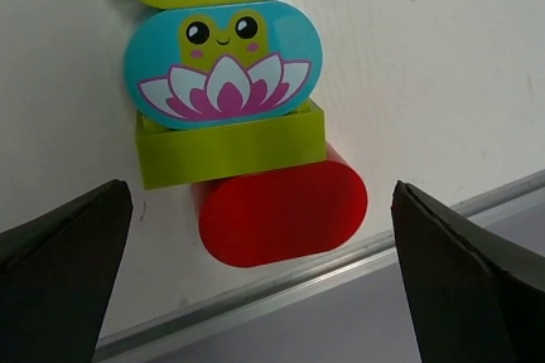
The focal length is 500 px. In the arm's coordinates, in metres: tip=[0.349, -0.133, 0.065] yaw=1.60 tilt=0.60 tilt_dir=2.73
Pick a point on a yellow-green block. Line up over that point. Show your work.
Yellow-green block: at (217, 153)
Where the gripper would land: (244, 162)
Error right in the picture: about -0.009 m
Error up in the picture: about 0.004 m
Picture right, in the arm's axes = (cos(yaw), sin(yaw)) = (cos(1.60), sin(1.60)) = (-0.029, 1.000)
Picture up, in the arm's axes = (-sin(yaw), cos(yaw)) = (-1.000, -0.029)
Move = error right * picture right + error up * picture up = -0.009 * (-0.029, 1.000) + 0.004 * (-1.000, -0.029) = (-0.004, -0.009) m
Goal = tip + move = (0.349, -0.133) + (-0.004, -0.009) = (0.345, -0.142) m
Distance to move = sqrt((-0.004)^2 + (-0.009)^2) = 0.010 m
Lined up to begin with (within 0.02 m)? 0.010 < 0.02, so yes
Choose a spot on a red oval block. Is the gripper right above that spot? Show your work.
Red oval block: at (298, 211)
Where the gripper would land: (244, 162)
Error right in the picture: about 0.020 m
Error up in the picture: about -0.022 m
Picture right, in the arm's axes = (cos(yaw), sin(yaw)) = (cos(1.60), sin(1.60)) = (-0.029, 1.000)
Picture up, in the arm's axes = (-sin(yaw), cos(yaw)) = (-1.000, -0.029)
Move = error right * picture right + error up * picture up = 0.020 * (-0.029, 1.000) + (-0.022) * (-1.000, -0.029) = (0.021, 0.021) m
Goal = tip + move = (0.349, -0.133) + (0.021, 0.021) = (0.370, -0.112) m
Distance to move = sqrt(0.021^2 + 0.021^2) = 0.030 m
Lined up (within 0.02 m)? 0.030 >= 0.02, so no
